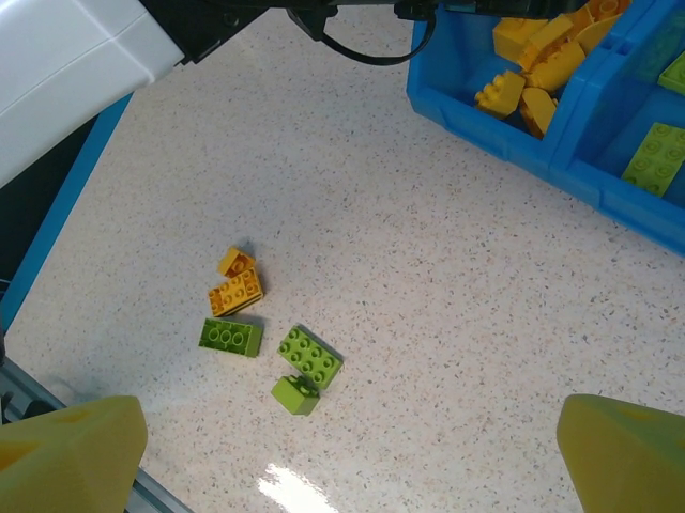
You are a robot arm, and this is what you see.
### Would a sideways shift to the camera's left take the gripper toward or away from the orange lego at pixel x=237, y=294?
1. toward
2. away from
1.

### If the image were cropped to keep only x < width / 2, would the orange lego at pixel x=237, y=294 be cut out?
1. yes
2. no
2.

